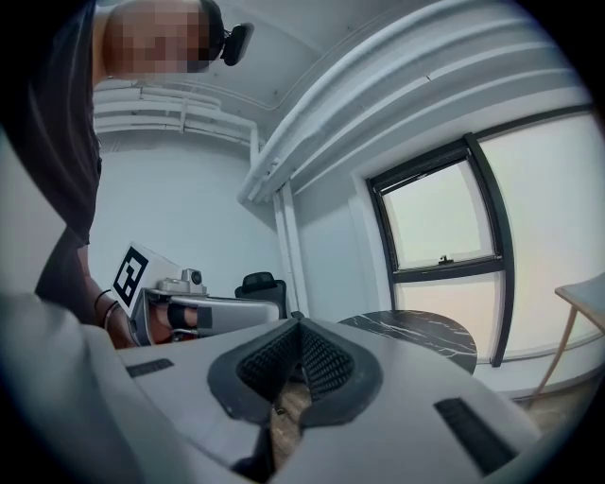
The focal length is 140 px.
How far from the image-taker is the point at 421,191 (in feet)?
2.921

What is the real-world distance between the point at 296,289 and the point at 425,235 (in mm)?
1187

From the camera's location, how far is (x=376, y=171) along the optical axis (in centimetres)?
104.0

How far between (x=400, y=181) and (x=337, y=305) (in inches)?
46.01

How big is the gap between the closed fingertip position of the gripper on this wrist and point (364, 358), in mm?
64

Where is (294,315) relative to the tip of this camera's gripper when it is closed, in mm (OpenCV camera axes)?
(-57, 497, 982)

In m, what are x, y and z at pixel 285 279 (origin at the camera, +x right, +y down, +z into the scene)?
(-0.165, 0.325, 1.414)

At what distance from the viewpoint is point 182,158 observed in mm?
1169

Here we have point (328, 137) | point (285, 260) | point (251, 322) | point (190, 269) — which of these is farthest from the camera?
point (285, 260)

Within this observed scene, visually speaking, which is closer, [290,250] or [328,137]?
[328,137]

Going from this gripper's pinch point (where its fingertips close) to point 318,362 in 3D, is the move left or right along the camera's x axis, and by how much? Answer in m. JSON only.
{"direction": "right", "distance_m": 0.017}

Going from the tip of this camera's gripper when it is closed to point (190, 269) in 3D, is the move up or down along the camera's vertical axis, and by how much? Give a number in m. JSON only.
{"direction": "up", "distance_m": 0.024}

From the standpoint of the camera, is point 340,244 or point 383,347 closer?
point 383,347

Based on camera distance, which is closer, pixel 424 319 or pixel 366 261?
pixel 424 319

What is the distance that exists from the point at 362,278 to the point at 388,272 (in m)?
0.280

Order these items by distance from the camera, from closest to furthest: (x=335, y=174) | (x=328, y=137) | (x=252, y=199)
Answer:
(x=328, y=137)
(x=335, y=174)
(x=252, y=199)

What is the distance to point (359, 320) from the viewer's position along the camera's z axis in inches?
33.25

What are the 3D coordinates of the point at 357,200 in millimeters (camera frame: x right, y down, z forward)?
(408, -341, 989)

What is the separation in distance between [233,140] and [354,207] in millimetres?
1537

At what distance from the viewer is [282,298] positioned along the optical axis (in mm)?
1381

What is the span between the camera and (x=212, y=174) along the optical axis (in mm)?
1380

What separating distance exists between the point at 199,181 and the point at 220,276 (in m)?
1.046

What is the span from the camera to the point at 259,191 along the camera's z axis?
147.4 centimetres

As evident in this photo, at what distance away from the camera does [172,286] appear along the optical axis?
0.377ft

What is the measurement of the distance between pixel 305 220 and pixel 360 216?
0.624 meters

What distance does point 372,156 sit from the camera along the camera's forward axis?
856mm

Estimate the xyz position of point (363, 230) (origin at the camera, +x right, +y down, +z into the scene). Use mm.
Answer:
(438, -121, 975)
